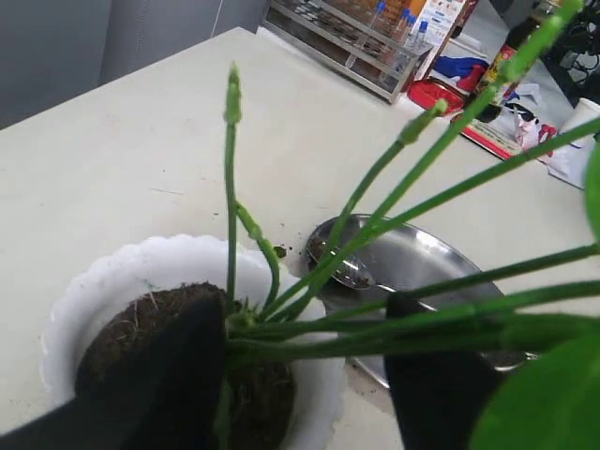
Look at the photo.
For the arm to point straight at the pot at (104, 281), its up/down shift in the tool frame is 32 mm down.
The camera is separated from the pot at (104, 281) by 205 mm.
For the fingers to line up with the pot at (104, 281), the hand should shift 87 mm left.
